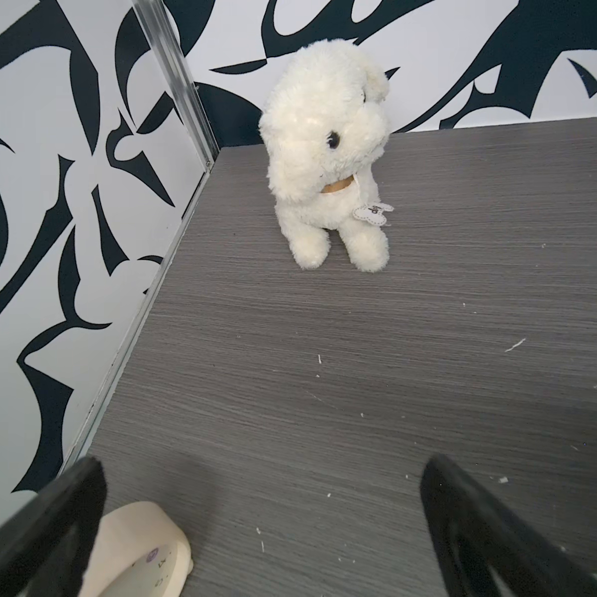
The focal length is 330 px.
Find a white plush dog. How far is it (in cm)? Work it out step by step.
Position in the image: (328, 154)
Edge pixels: (268, 158), (382, 155)
Apparent size = sqrt((382 - 268)^2 + (158 - 155)^2) = 114 px
Physical size: about 10.5 cm
Depth = focal length * physical size / apparent size = 330 * 10.5 / 114 = 30.4 cm
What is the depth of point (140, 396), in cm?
39.5
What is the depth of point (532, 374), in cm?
30.4
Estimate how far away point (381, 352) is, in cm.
35.0
